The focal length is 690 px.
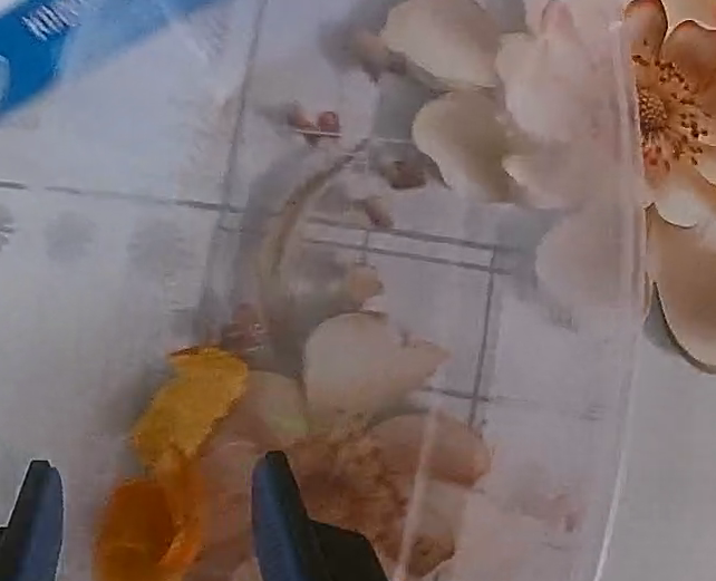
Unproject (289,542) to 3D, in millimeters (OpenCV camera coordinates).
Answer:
(-8, 36, 93)

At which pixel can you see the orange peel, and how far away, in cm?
(158, 491), 14.3 cm

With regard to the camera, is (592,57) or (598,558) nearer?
(598,558)

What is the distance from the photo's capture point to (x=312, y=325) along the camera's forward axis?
155 mm

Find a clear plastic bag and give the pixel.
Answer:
(494,112)

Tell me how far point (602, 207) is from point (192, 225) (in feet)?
0.33

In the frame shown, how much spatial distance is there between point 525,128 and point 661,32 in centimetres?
5.3

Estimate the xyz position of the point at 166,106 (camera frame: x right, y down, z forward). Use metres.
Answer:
(-0.048, -0.048, 0.169)

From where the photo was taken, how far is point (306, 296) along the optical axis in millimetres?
157

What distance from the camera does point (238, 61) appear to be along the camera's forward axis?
171 millimetres

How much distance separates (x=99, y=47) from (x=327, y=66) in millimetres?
61

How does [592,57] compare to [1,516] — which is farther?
[592,57]

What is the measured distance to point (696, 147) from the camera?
15.9 cm

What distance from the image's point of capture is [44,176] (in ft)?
0.54

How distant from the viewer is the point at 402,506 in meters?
0.15

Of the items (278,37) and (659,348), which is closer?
(659,348)

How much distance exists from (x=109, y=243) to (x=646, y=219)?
0.13 m

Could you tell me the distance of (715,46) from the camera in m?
0.16

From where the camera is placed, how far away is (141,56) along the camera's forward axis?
0.567 ft
